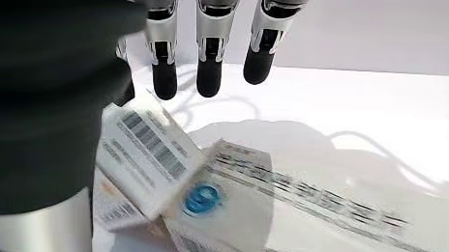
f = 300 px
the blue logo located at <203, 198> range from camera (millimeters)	123
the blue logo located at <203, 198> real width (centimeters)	1.5
